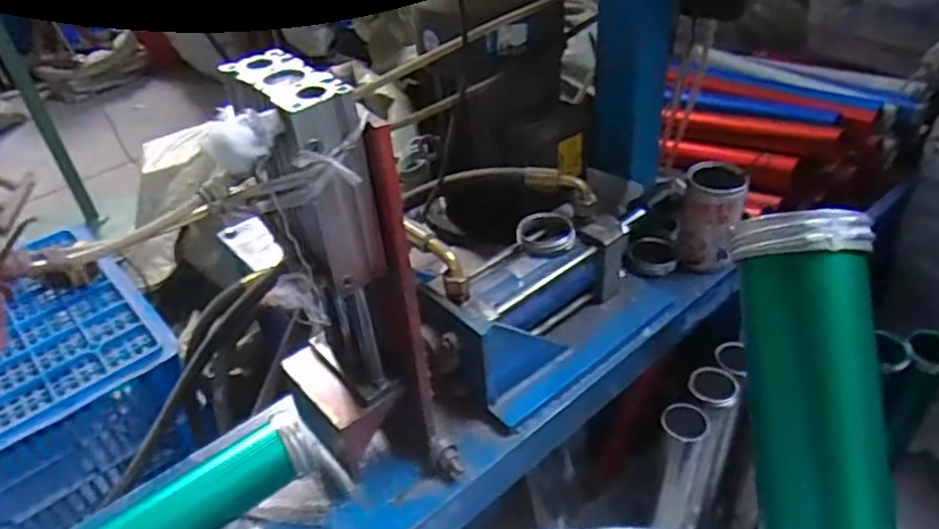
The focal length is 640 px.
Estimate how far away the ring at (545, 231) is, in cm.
68.4
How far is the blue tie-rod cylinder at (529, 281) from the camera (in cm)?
67.7
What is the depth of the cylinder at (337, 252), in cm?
47.8
